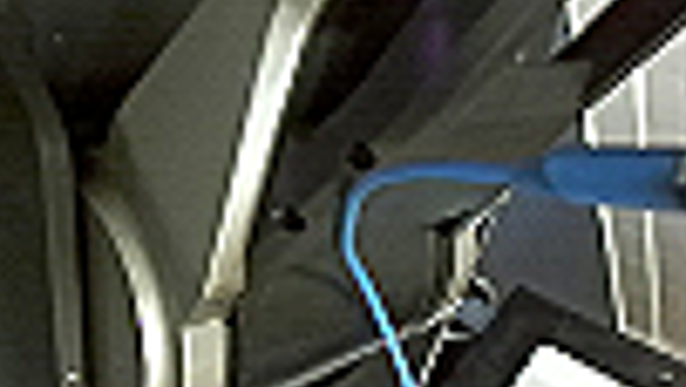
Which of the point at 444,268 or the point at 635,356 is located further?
the point at 635,356

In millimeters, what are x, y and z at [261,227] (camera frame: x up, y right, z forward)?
(-10, -25, 184)

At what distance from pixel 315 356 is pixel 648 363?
31.05 inches

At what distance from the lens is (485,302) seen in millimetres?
1076

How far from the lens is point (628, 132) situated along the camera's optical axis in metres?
1.336

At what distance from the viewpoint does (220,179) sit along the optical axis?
0.180 m

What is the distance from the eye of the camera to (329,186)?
0.562 ft

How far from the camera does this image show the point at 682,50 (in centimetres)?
109.6

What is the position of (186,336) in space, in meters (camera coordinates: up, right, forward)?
(-0.048, -0.053, 0.199)

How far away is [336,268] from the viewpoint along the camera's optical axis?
0.236 m

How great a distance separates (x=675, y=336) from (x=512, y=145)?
6.355ft

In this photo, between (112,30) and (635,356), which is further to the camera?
(635,356)

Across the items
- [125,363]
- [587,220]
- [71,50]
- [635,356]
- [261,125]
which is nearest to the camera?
[261,125]

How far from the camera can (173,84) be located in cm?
19.0

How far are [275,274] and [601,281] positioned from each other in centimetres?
174.7

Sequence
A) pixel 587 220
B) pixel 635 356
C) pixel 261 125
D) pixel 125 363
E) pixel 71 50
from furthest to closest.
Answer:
pixel 587 220, pixel 635 356, pixel 71 50, pixel 125 363, pixel 261 125

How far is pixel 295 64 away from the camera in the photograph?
17.1 cm

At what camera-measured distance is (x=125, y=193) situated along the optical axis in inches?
8.20

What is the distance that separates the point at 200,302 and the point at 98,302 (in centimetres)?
5.5

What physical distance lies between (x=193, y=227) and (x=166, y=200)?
0.015 meters

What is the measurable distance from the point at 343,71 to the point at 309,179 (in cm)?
3.5

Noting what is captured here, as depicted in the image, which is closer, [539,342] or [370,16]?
[370,16]

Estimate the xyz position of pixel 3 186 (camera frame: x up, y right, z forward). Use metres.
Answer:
(0.003, -0.123, 0.212)
